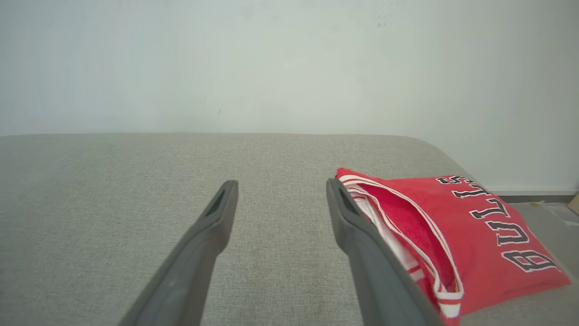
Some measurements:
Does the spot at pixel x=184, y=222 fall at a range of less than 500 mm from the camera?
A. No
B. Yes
B. Yes
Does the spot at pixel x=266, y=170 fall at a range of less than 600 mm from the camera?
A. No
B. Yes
B. Yes
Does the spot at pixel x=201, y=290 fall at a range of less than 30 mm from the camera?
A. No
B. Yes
A. No
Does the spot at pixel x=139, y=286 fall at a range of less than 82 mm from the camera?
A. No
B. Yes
A. No
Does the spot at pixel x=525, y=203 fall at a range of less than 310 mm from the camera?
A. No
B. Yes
A. No
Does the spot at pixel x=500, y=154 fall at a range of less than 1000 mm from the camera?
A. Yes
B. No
A. Yes
